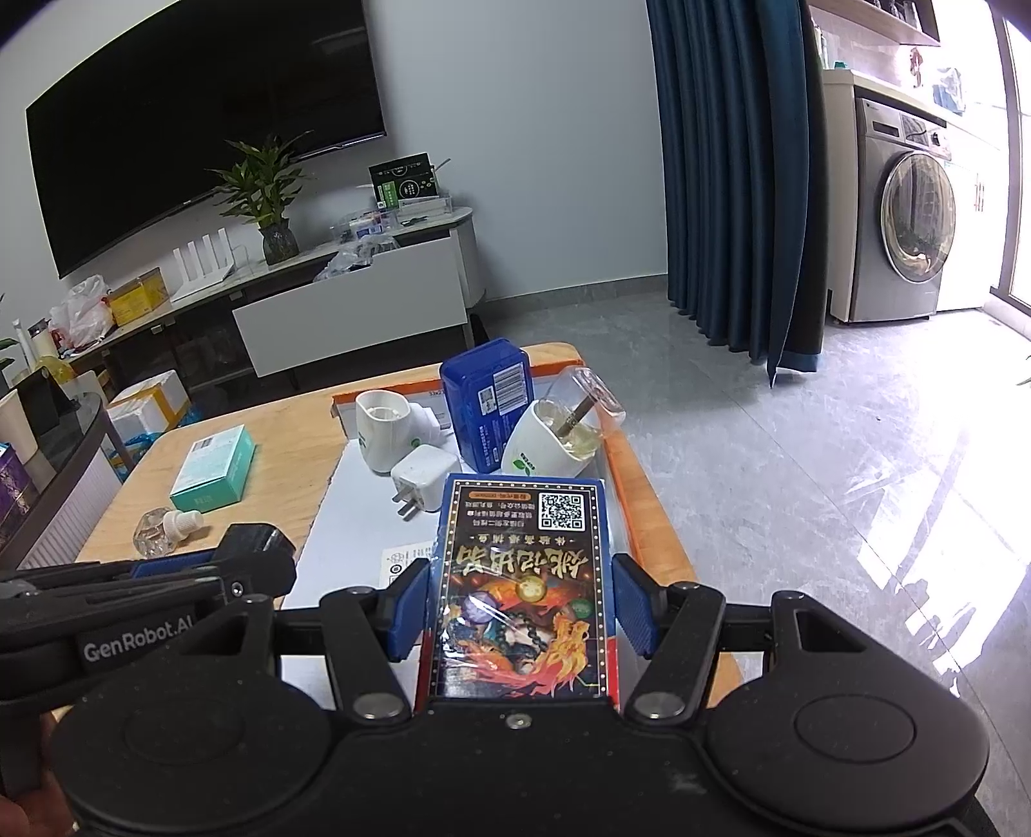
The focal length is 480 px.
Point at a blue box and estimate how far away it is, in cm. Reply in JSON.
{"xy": [488, 382], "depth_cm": 32.8}
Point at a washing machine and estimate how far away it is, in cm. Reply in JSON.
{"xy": [893, 248], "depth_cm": 114.2}
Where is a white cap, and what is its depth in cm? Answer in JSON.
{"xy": [180, 524], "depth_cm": 34.3}
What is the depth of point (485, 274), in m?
1.62
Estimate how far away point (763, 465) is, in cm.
89.6
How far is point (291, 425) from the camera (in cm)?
49.8
